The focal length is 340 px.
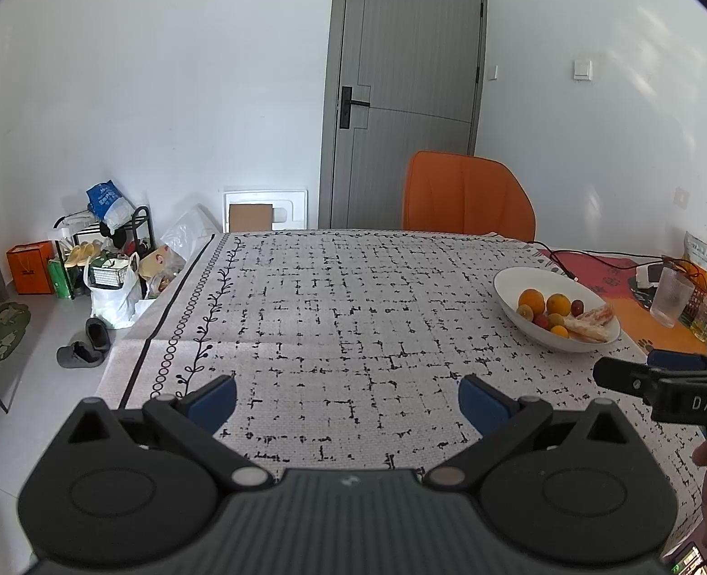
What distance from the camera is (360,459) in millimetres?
237

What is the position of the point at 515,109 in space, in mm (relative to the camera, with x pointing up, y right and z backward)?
(882, 799, -1360)

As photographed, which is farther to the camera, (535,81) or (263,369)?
(535,81)

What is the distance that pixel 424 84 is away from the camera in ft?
5.240

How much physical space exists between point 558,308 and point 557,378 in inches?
5.17

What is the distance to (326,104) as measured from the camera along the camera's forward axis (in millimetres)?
1584

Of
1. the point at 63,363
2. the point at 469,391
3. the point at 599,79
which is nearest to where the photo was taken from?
the point at 469,391

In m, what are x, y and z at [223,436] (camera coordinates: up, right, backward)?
(-0.119, -0.105, -0.238)

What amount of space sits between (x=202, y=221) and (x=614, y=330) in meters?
1.750

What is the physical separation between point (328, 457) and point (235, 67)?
1.837 m

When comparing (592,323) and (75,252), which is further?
(75,252)

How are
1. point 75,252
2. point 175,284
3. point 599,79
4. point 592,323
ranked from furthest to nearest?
point 75,252, point 599,79, point 175,284, point 592,323

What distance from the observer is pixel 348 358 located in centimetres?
34.6

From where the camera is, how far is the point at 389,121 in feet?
5.511

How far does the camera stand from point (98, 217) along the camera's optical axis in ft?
4.646

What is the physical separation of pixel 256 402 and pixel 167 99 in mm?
1841

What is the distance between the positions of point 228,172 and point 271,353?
1629 millimetres

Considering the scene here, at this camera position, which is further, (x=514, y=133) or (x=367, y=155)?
(x=367, y=155)

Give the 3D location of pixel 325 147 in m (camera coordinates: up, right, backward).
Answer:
(0.754, -0.150, -1.700)

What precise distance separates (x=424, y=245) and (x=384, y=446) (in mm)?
448

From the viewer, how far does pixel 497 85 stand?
1.473 m

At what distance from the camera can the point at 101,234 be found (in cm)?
153.4

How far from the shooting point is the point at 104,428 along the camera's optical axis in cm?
6.4
